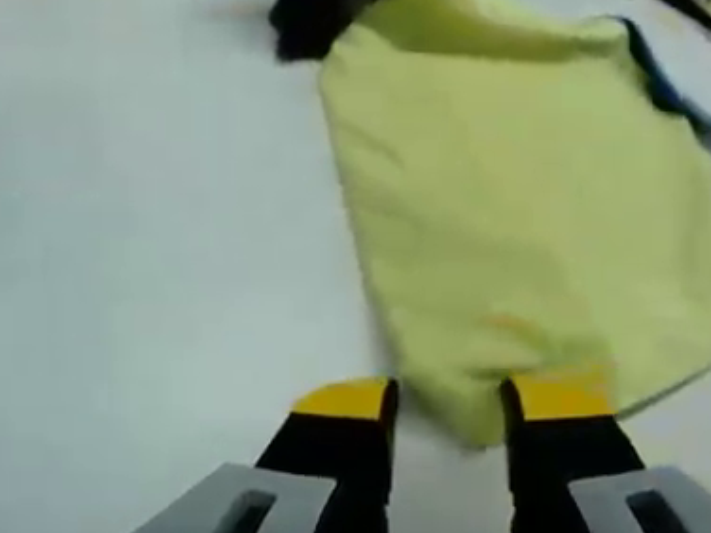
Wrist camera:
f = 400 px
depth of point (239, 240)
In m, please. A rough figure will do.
Relative to the camera, point (239, 240) sits at a depth of 0.16 m.

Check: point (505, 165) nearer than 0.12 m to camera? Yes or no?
no

